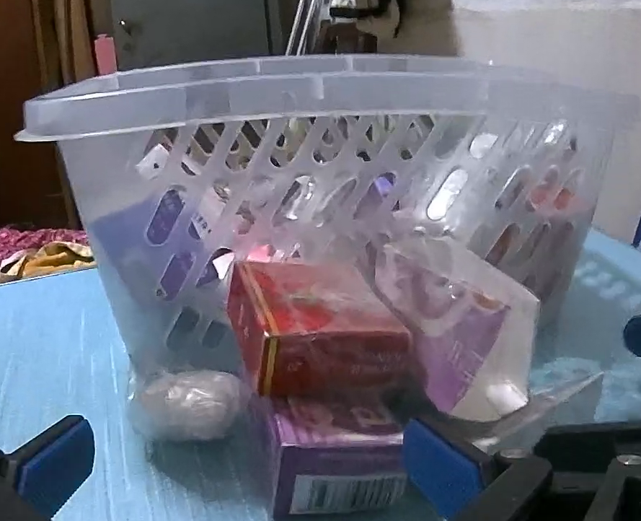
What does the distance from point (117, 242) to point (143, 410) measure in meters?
0.068

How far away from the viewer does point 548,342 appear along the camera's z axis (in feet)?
0.851

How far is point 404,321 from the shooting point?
0.173 meters

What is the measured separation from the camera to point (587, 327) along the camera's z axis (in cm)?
27.2

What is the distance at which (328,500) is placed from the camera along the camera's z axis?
0.516 feet

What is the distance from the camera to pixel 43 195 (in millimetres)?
2090

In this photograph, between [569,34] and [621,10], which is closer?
[621,10]

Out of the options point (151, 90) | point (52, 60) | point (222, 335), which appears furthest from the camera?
point (52, 60)

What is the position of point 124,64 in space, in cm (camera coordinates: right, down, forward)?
(-90.4, -95.1, 232.4)

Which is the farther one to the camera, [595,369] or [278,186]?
[595,369]

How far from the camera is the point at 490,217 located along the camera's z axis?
234 millimetres

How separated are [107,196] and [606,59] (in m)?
0.875

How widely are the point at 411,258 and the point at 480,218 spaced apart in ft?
0.225

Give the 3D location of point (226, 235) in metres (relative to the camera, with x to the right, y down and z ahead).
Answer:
(-0.036, -0.010, 0.207)

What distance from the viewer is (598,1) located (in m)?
0.751

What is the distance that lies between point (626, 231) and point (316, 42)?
4.134 ft

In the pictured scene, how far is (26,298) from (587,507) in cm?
33.0

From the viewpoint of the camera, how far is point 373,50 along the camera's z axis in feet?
4.947

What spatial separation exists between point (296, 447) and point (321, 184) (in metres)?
0.101

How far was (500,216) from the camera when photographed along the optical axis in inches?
9.30

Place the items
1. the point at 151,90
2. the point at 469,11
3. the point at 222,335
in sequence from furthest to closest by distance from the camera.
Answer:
1. the point at 469,11
2. the point at 222,335
3. the point at 151,90

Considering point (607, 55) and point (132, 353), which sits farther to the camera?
point (607, 55)

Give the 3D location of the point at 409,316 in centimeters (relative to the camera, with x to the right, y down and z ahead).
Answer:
(2.9, 1.8, 17.3)
